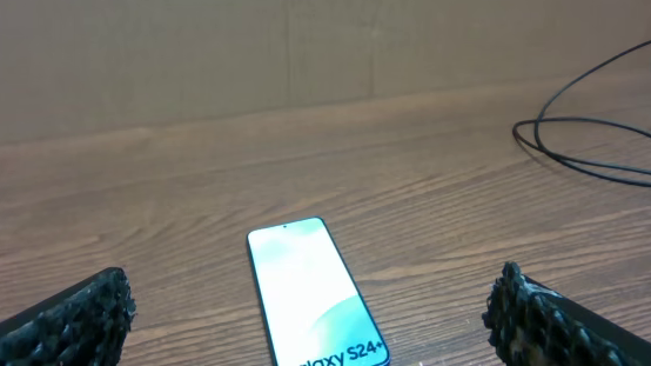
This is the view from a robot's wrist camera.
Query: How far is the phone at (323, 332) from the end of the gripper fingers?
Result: 19.3 centimetres
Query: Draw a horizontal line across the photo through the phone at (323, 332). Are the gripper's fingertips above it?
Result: yes
